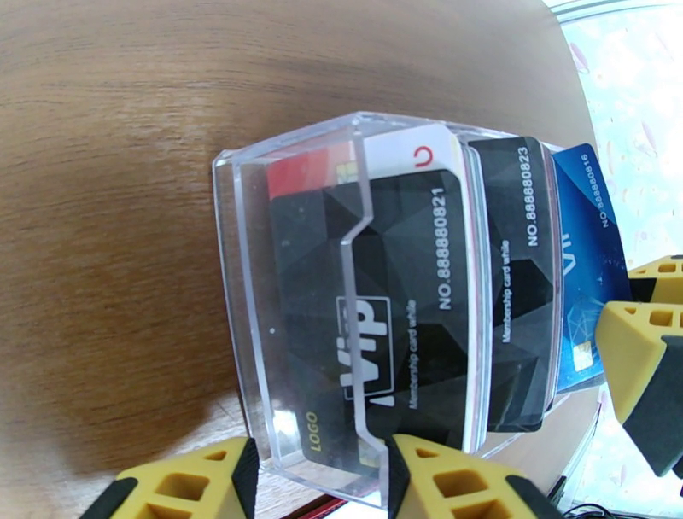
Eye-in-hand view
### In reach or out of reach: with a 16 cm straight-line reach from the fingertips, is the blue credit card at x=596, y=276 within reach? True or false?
True.

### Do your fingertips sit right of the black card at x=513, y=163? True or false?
False.

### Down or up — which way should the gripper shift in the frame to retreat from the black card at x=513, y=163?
Down.

